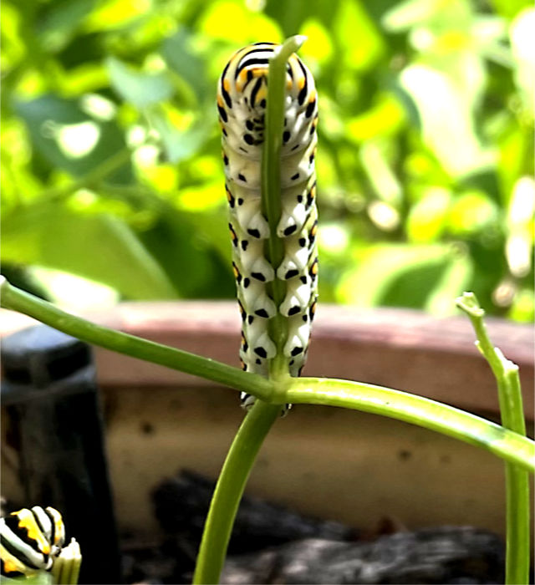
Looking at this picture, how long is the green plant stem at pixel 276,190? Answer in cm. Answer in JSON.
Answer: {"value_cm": 3.8}
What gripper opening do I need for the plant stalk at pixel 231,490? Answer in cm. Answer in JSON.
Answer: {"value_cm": 0.3}
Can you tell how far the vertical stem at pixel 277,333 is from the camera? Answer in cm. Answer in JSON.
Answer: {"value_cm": 14.3}
